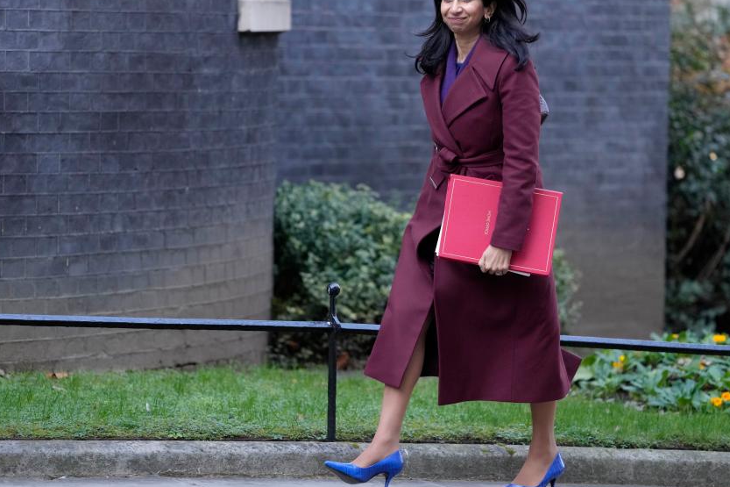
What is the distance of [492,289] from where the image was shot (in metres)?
9.43

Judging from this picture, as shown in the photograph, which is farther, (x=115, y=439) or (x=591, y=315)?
(x=591, y=315)

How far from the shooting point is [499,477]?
10482mm

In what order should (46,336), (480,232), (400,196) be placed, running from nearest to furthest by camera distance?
(480,232), (46,336), (400,196)

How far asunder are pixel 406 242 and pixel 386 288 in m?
7.78

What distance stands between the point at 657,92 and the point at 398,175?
2802mm

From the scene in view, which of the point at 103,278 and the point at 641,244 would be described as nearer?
the point at 103,278

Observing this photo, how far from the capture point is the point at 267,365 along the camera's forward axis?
55.5 ft

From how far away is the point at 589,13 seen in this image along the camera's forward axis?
2112 cm

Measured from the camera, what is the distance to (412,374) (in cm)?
948

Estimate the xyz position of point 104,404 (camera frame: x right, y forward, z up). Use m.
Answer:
(-1.16, 11.33, -0.71)

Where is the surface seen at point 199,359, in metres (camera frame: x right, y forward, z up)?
(-1.03, 15.84, -0.72)

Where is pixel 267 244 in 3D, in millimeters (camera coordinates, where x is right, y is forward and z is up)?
(-645, 16874, -6)

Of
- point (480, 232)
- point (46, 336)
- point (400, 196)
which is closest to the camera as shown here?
point (480, 232)

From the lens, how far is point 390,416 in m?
9.45

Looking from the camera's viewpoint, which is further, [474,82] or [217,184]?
[217,184]

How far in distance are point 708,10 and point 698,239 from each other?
4.88m

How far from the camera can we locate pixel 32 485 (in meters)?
9.46

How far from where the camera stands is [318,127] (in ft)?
64.7

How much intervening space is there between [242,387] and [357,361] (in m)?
4.53

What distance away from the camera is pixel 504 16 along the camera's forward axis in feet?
31.3

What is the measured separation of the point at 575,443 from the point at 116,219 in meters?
4.44

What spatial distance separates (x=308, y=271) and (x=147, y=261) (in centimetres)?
261
